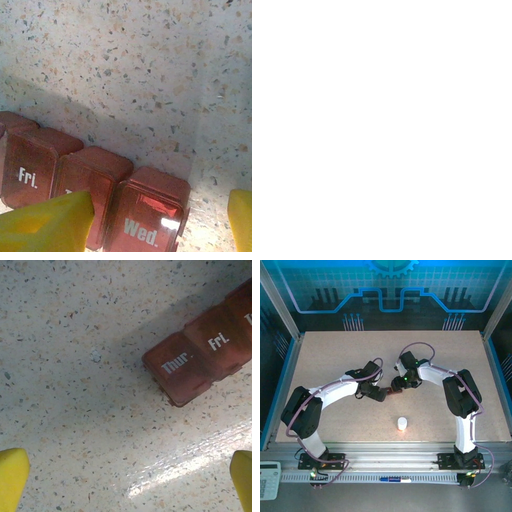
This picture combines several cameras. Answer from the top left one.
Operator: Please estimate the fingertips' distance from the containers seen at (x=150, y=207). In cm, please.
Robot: It measures 0.7 centimeters.
